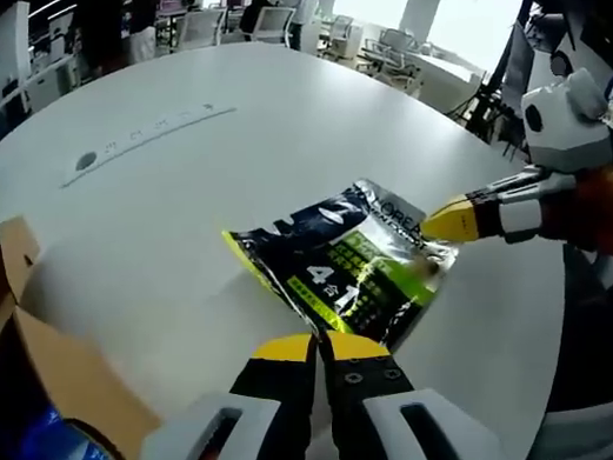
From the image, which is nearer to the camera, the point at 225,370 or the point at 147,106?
the point at 225,370

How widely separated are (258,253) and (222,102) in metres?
0.327

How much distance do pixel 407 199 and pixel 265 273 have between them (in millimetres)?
196

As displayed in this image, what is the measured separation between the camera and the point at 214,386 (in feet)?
0.439

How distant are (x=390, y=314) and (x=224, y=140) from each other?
277mm

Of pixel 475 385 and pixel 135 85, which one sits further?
pixel 135 85

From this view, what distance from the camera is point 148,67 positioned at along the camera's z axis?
1.711 ft

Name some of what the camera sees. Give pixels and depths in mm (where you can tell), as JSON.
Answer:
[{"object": "dark foil pouch", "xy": [351, 270], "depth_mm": 169}, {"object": "cardboard shoe box", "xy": [25, 348]}, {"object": "round white table", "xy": [172, 201], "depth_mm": 224}]

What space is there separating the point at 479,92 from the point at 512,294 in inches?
25.68

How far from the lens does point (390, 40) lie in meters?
3.061

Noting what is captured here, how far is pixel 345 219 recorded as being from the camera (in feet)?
0.642

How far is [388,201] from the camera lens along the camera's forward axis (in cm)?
20.9

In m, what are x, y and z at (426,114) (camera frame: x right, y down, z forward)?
(0.274, -0.266, 0.483)

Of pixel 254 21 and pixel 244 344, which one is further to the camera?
pixel 254 21

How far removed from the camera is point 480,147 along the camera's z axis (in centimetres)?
43.7

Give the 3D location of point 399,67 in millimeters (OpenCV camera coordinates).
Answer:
(1366, -2449, 2987)

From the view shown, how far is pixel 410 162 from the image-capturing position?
0.327 metres

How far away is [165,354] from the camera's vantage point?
14.0cm
